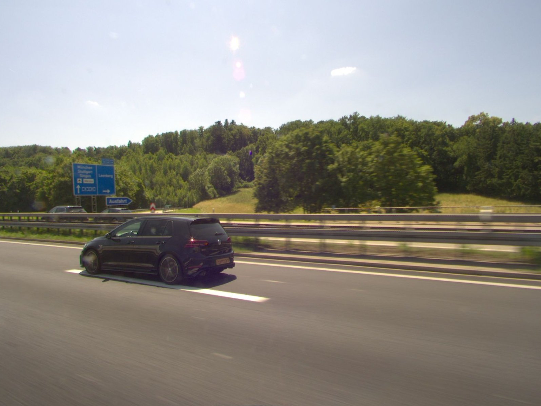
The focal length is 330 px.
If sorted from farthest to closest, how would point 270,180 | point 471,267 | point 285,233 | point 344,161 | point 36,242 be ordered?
point 270,180 > point 344,161 > point 36,242 > point 285,233 > point 471,267

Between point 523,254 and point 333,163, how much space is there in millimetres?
24883

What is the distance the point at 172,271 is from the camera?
6775 millimetres

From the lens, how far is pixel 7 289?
635cm

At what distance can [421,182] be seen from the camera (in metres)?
32.8

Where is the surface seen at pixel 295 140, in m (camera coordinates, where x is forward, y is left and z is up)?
(36.58, -2.70, 6.58)

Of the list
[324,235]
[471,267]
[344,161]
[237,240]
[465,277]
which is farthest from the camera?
[344,161]

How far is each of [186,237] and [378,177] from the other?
25762mm

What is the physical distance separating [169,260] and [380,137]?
28074mm

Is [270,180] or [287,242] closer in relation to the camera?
[287,242]

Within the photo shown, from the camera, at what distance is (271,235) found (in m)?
12.0

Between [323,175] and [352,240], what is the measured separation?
74.2 feet

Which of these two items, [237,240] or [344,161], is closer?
[237,240]

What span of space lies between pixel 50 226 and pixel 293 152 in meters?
23.6

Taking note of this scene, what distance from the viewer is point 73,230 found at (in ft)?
65.5

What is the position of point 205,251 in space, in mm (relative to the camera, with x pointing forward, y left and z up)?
(6460, 1283, -917)

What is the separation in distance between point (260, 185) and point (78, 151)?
4698cm

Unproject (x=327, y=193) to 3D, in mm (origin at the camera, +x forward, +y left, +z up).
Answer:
(33222, -5608, 907)

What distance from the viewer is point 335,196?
3262cm

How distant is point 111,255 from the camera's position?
25.2 ft

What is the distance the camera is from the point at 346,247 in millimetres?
11761

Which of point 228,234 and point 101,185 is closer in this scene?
point 228,234

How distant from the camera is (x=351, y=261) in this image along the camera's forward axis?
394 inches
